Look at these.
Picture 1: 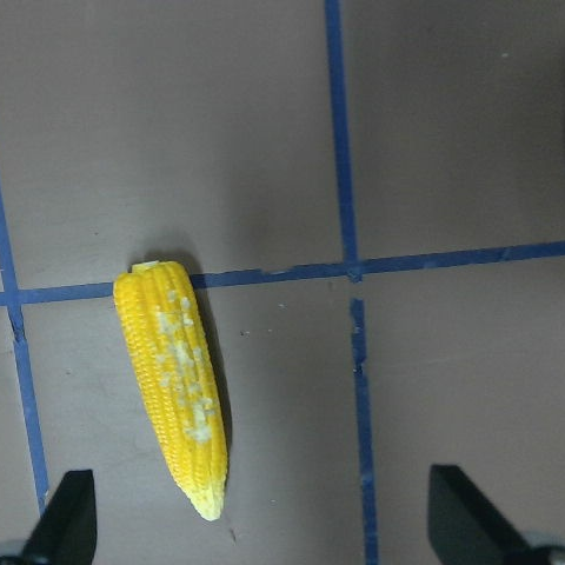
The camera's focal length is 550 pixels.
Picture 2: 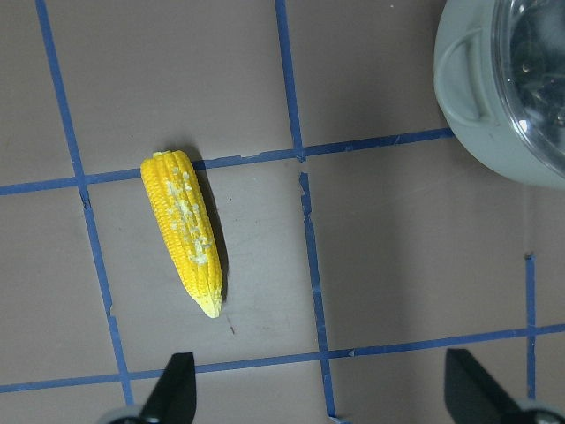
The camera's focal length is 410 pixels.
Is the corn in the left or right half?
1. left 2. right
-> 1. left
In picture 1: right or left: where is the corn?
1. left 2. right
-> 1. left
